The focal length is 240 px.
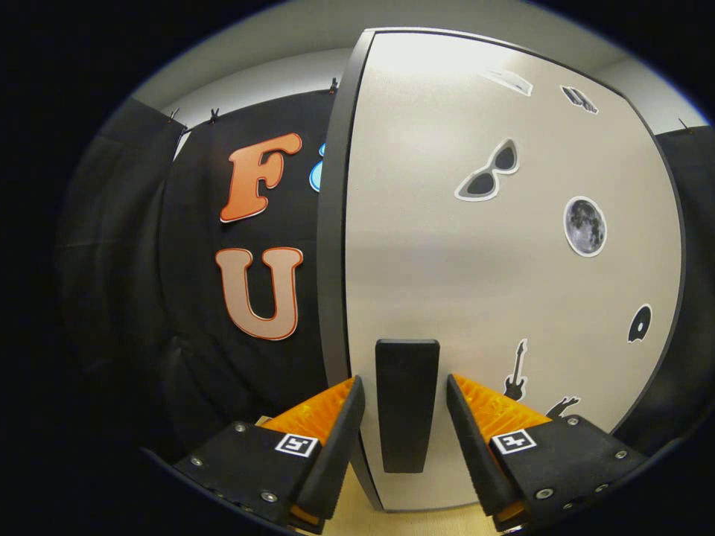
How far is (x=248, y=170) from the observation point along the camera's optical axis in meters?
0.605

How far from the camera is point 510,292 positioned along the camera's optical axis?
0.394 ft

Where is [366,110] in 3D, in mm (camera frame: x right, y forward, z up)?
(-1, 130, 119)

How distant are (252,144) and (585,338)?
86.4cm

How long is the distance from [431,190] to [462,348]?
10.7 centimetres

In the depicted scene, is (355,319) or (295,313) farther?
(295,313)

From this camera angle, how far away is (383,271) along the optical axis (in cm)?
13.5

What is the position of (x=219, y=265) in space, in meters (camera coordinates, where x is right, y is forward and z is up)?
(-0.392, 0.609, 0.012)

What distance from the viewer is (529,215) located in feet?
0.377

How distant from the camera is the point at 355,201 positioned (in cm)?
13.6

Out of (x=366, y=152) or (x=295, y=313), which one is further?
(x=295, y=313)

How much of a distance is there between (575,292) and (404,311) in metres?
0.115

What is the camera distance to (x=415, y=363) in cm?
12.9

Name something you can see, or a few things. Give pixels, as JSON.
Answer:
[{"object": "black upright handle", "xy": [406, 406]}]

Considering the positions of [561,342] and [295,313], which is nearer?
[561,342]

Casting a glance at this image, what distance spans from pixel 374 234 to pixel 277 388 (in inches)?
26.25

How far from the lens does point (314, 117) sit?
592mm

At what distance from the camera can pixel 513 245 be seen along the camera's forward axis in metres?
0.118
